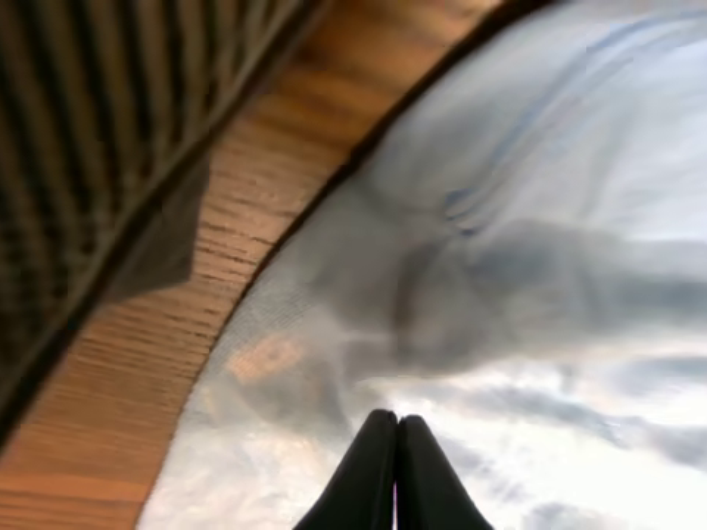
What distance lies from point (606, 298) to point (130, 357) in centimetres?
11.4

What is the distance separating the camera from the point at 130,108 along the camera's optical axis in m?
0.087

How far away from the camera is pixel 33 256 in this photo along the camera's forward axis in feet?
0.347

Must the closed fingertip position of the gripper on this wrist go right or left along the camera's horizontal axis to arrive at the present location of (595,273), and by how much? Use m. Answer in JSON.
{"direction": "right", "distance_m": 0.045}

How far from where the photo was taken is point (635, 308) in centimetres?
10.4

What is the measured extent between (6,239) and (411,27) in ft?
0.296

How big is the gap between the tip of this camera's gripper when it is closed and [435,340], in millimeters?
28

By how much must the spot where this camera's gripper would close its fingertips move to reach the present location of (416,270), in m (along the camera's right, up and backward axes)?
(0.006, 0.033, -0.011)

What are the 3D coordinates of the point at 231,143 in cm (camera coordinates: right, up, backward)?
(-2.2, 2.2, -8.9)

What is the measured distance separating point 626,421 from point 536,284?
0.180 feet

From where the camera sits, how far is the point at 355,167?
91mm

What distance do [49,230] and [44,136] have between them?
2.1cm

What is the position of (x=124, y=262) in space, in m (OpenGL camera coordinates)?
(-0.048, 0.000, -0.106)

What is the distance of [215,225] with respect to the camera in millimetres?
100

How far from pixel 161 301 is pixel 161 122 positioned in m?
0.042

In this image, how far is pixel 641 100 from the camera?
80mm

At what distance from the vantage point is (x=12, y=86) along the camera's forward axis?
0.085 metres

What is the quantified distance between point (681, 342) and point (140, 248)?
125mm

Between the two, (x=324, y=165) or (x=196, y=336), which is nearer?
(x=324, y=165)

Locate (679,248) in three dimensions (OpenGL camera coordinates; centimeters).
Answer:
(7.0, 0.4, -9.6)

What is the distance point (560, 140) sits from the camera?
0.086m

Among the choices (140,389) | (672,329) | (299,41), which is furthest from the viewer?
(140,389)

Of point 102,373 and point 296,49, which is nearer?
point 296,49

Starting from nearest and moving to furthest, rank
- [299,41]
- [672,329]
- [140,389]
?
[299,41]
[672,329]
[140,389]

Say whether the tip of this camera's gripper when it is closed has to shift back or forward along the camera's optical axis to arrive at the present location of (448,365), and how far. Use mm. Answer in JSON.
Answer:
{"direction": "forward", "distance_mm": 23}

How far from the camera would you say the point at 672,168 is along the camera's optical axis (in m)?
0.085

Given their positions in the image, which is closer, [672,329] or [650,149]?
[650,149]
